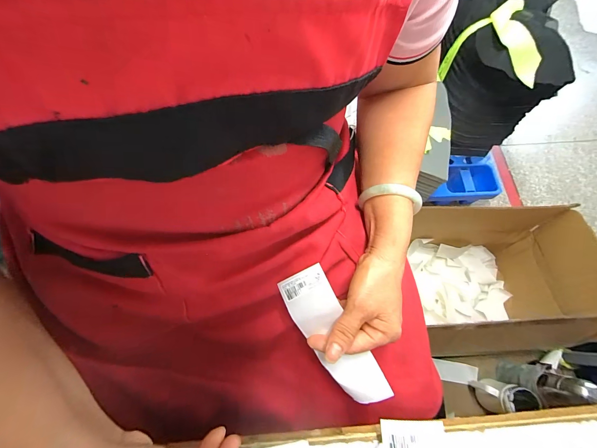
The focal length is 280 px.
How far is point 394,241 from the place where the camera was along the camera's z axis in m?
0.285

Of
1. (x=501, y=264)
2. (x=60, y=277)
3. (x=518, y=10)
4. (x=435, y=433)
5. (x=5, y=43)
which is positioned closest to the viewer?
(x=5, y=43)

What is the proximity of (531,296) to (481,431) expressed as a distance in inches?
34.18

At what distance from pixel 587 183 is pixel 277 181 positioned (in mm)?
1630

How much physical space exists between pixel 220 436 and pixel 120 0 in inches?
11.24

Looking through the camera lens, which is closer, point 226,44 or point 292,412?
point 226,44

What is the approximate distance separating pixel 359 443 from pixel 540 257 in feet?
3.013

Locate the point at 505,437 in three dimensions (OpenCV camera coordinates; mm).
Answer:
(183, 188, 246)

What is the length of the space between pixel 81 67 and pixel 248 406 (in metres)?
0.395

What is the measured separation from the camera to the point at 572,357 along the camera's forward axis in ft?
2.653

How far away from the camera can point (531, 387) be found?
668 mm

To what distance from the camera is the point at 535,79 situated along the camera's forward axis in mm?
737

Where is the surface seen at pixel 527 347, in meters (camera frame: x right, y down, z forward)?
(0.709, 0.382, 0.862)

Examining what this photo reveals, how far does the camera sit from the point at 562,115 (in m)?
1.346

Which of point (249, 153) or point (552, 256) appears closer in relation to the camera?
point (249, 153)

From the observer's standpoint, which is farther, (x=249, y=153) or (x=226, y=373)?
(x=226, y=373)

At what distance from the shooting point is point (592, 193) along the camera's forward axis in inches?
46.64

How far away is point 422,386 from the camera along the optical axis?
326 mm

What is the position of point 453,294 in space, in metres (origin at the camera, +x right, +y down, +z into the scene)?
(0.533, 0.243, 0.959)

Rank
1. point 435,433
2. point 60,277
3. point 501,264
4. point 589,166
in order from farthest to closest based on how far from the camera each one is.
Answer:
point 589,166, point 501,264, point 60,277, point 435,433

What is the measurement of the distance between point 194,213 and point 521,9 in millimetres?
1001

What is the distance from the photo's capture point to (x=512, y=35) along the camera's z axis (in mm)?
745

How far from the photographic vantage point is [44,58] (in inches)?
4.40
